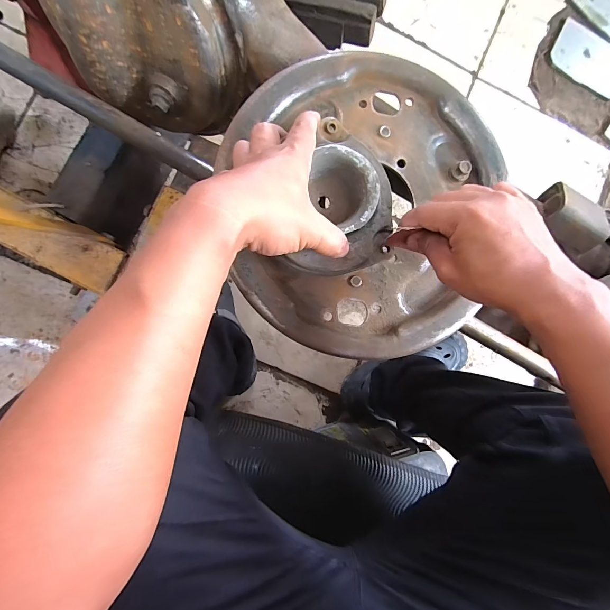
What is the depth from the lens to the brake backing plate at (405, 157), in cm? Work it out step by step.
Edges: (361, 51), (361, 359)
Real size parallel to the image plane ≈ 28.9 cm
Size in the image = 359 − 51 = 308 px
Focal length ≈ 320 px
Depth = focal length × real size ÷ size in the image = 320 × 28.9 ÷ 308 = 30.0 cm
